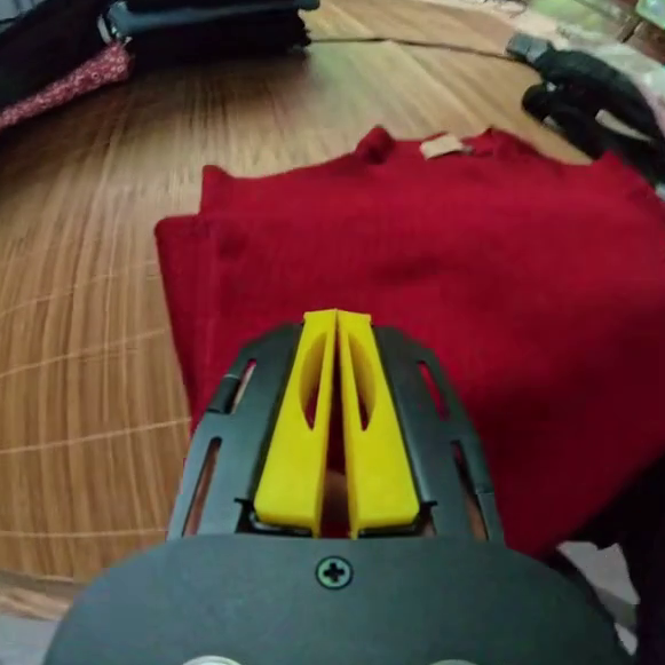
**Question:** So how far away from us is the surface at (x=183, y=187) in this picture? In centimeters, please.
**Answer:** approximately 34.8 centimeters

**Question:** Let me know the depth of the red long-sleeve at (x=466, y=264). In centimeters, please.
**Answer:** approximately 25.6 centimeters

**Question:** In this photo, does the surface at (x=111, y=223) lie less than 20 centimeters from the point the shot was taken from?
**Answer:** no

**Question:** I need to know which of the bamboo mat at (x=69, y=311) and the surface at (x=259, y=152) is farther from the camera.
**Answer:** the surface at (x=259, y=152)

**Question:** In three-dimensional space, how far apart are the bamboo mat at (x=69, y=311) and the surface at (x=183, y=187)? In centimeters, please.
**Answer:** approximately 19.8 centimeters

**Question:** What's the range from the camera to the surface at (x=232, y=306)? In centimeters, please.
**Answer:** approximately 22.7 centimeters

